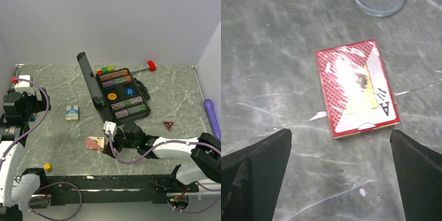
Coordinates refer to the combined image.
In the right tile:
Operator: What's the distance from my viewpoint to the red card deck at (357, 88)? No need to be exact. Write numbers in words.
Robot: twenty centimetres
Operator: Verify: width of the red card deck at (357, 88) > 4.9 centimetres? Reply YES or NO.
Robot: YES
